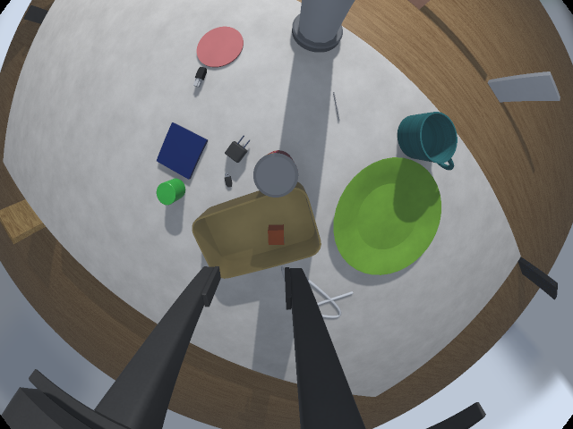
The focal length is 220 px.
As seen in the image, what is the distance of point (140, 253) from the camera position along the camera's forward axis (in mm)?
429

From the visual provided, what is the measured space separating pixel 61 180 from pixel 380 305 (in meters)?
0.929

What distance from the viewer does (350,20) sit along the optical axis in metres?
0.849

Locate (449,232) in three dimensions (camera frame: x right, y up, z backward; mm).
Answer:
(395, -44, -422)

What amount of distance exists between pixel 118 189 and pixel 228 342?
1.590ft

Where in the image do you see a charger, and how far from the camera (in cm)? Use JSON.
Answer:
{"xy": [236, 151], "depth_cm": 34.3}

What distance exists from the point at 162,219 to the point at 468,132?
68.02 inches

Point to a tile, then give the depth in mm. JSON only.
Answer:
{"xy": [181, 150], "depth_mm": 352}

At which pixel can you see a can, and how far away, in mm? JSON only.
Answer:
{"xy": [276, 174], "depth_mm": 246}

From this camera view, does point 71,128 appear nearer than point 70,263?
Yes

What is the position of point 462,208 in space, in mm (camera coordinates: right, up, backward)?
(422, 14, -403)

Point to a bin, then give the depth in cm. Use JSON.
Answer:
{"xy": [247, 232], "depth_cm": 41.0}

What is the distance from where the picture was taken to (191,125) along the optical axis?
0.347 m

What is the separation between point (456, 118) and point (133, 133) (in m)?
1.635

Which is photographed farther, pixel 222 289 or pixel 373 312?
pixel 373 312

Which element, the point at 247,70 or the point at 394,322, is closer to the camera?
the point at 247,70

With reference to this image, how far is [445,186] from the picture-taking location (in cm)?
38.6

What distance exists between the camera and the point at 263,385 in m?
1.821

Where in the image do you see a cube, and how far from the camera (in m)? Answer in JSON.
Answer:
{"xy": [276, 234], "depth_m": 0.381}

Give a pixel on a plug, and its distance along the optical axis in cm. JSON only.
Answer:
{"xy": [227, 180], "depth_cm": 37.5}

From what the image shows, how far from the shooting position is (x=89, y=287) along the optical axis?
143.0 centimetres

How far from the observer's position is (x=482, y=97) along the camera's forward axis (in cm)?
94.9

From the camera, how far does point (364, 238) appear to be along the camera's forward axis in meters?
0.416
